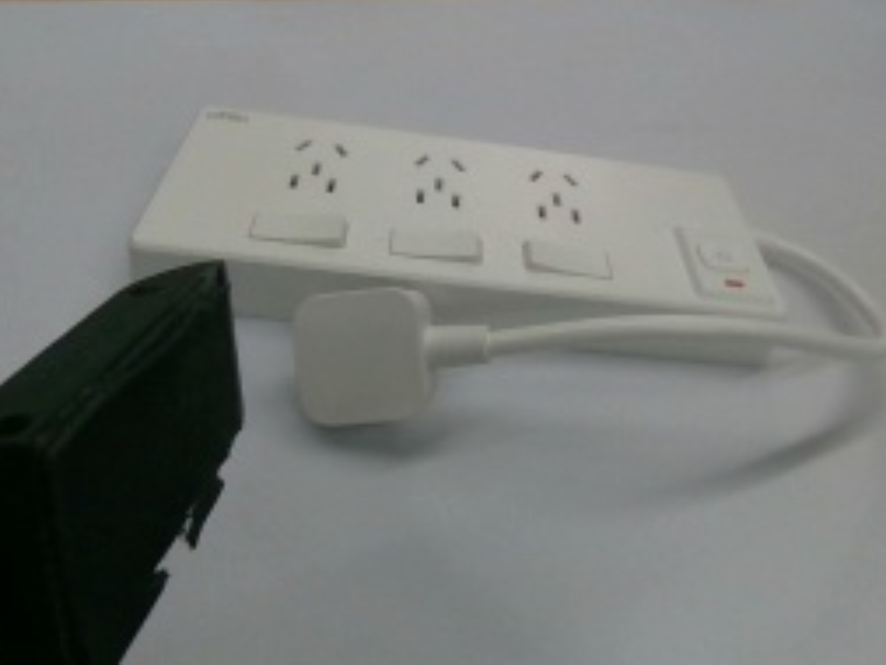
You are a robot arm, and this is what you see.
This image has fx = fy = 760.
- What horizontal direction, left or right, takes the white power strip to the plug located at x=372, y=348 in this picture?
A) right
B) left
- B
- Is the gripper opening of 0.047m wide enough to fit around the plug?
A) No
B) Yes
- B
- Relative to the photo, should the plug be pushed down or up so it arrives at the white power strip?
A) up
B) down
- A
